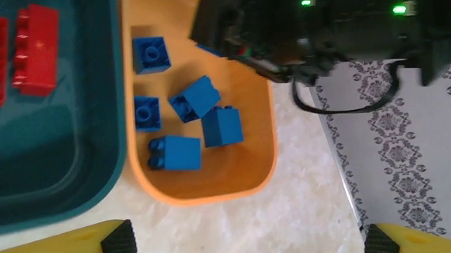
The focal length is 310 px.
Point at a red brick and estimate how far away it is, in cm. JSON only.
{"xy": [36, 50], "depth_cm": 23.0}
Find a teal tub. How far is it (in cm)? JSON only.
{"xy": [71, 168], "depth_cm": 25.9}
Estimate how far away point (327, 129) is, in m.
0.57
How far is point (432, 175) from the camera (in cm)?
51.0
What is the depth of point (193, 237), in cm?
32.7
